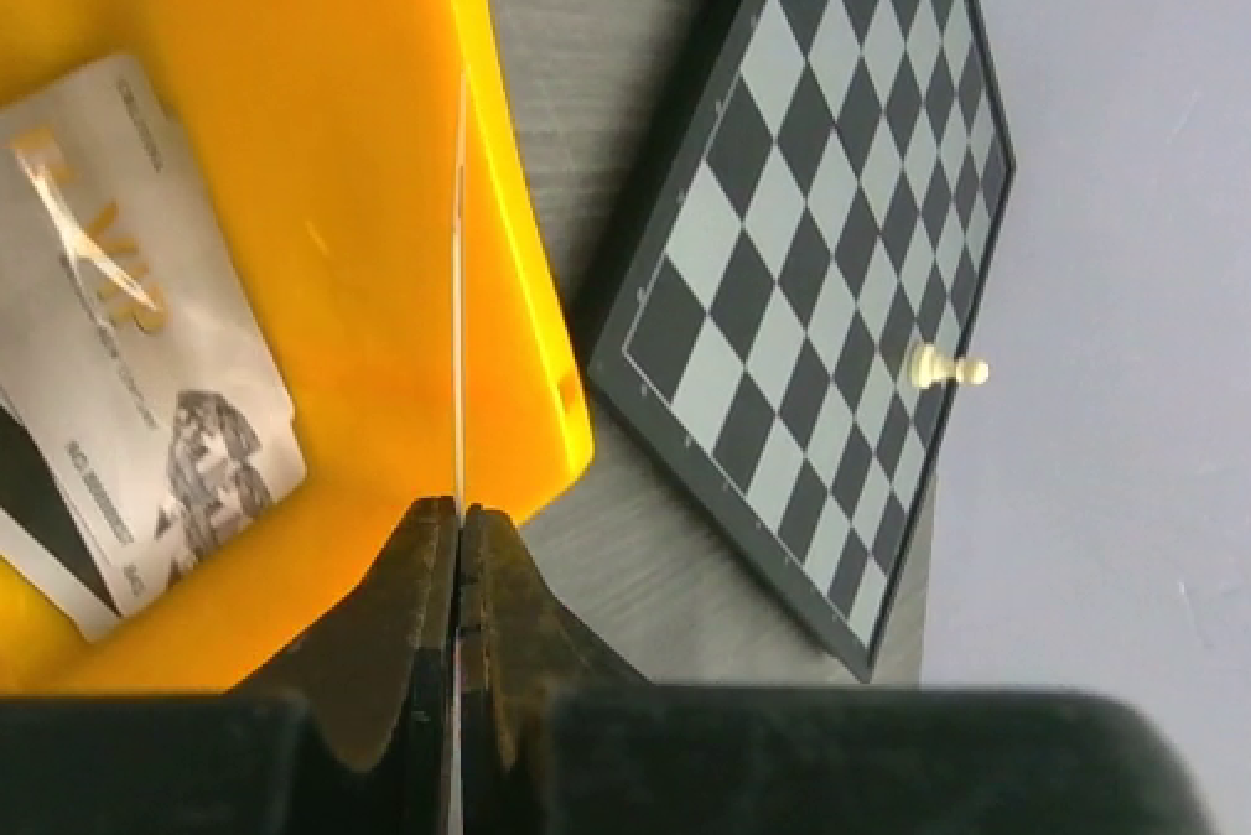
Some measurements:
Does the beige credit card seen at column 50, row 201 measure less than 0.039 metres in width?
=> No
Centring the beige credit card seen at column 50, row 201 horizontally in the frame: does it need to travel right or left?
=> right
